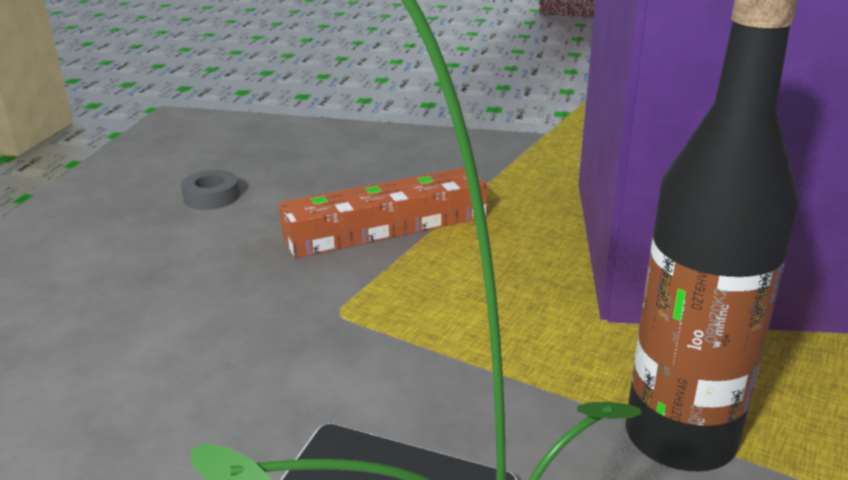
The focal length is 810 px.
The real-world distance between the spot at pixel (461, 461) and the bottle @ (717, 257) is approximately 20.8 cm.
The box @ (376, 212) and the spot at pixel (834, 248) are 39.6 cm apart.
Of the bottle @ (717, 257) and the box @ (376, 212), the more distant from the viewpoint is the box.
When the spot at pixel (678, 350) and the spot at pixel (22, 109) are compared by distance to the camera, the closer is the spot at pixel (678, 350).
